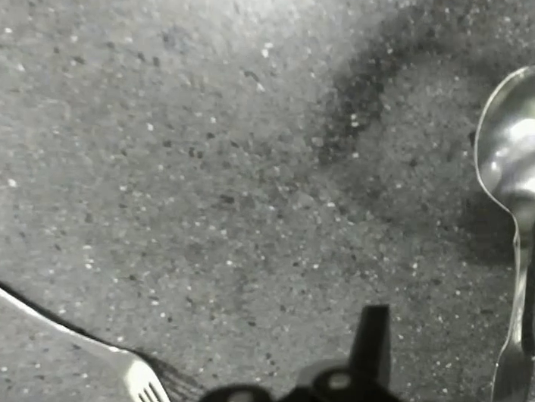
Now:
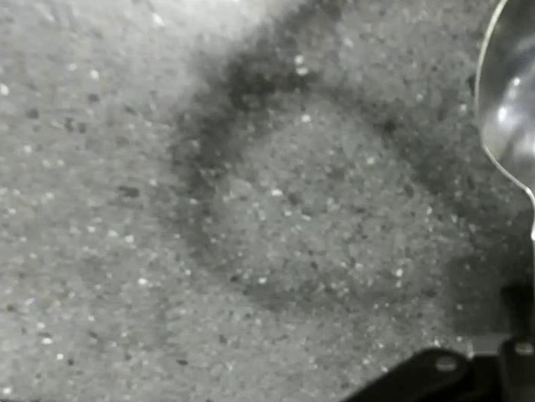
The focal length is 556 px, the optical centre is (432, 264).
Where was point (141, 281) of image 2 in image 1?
[228, 263]
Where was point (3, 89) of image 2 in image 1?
[149, 126]
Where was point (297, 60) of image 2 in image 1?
[352, 116]
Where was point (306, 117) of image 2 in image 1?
[355, 155]
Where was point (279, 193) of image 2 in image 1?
[332, 205]
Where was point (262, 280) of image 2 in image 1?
[315, 266]
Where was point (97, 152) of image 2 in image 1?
[208, 171]
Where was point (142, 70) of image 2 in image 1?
[246, 118]
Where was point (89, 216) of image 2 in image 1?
[197, 215]
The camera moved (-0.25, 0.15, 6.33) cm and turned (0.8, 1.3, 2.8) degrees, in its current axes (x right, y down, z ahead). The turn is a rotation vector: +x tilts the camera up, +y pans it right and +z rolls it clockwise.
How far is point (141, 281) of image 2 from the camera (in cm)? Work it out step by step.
Same point in image 1: (228, 263)
Lens distortion: small
Corrected for the turn = (228, 263) rotated by (-0.8, -1.3, -2.8) degrees = (214, 281)
Shift in x = 214 - 141 = 73 px
Pixels from centre = 214 - 432 = -218 px
Depth = (focal length * move right - pixels from centre * move ahead) / shift = (556 * (-0.25) - (-218) * 6.33) / 73 = (-139 - (-1379.94)) / 73 = 1240.94 / 73 = 17.0 cm
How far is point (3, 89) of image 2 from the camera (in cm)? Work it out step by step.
Same point in image 1: (149, 126)
Lens distortion: small
Corrected for the turn = (149, 126) rotated by (-0.8, -1.3, -2.8) degrees = (128, 147)
Shift in x = 128 - 3 = 125 px
Pixels from centre = 128 - 432 = -304 px
Depth = (focal length * move right - pixels from centre * move ahead) / shift = (556 * (-0.25) - (-304) * 6.33) / 125 = (-139 - (-1924.32)) / 125 = 1785.32 / 125 = 14.3 cm
